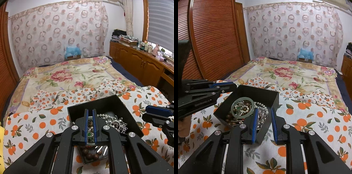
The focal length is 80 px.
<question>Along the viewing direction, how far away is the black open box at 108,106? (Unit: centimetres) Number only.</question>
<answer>21.3</answer>
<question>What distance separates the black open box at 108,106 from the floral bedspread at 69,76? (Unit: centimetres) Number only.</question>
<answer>78.7</answer>
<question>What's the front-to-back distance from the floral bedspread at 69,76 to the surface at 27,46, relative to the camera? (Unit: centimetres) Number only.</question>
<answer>40.2</answer>
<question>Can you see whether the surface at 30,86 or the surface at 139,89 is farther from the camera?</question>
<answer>surface at 30,86</answer>
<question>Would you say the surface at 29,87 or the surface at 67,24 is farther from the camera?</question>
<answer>surface at 67,24</answer>
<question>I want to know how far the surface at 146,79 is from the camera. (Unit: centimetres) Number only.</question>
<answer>114.8</answer>
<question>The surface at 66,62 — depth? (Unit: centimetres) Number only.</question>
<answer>122.7</answer>
